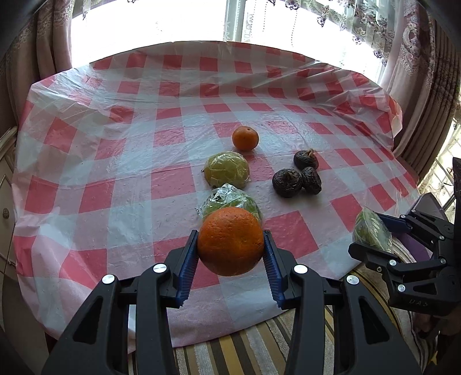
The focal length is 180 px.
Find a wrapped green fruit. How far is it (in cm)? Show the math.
Location: (230, 200)
Endpoints: (203, 202), (256, 203)
Span in the image = sqrt((256 - 203)**2 + (203 - 202)**2) = 53 px
Real span ~ 5.2 cm
Distance from the camera = focal length * real span / span in the image = 180 * 5.2 / 53 = 17.7 cm
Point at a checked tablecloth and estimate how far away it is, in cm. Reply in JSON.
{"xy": [101, 161], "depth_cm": 23.6}
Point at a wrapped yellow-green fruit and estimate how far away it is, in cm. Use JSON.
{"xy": [227, 170], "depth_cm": 20.9}
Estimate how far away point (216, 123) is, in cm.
33.3
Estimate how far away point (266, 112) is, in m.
0.395
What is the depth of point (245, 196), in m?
0.171
